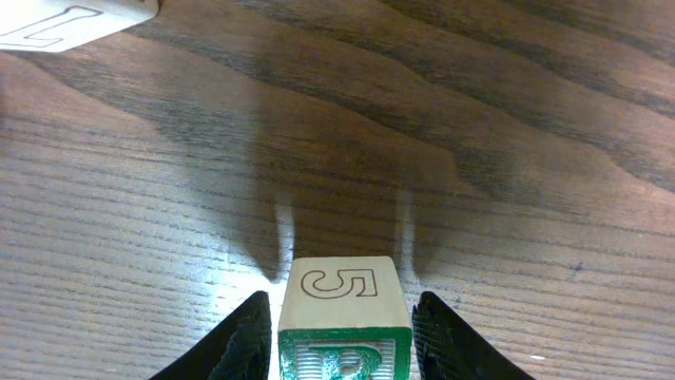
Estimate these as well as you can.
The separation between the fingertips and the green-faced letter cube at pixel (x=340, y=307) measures 0.015 m.
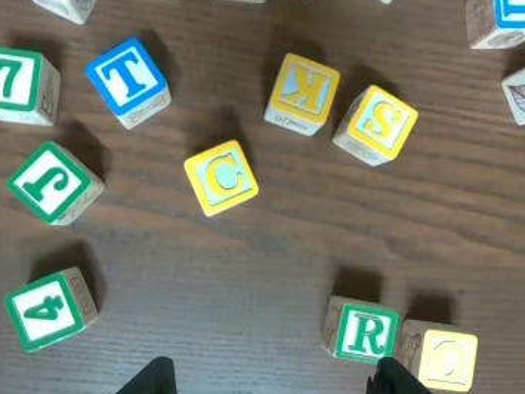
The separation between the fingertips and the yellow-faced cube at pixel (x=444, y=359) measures 0.185 m.
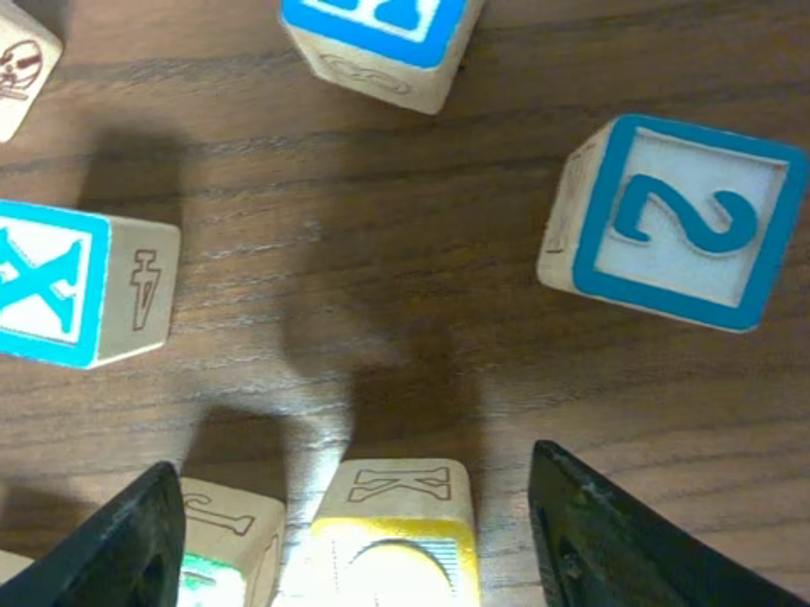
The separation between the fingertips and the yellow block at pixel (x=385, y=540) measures 0.014 m.
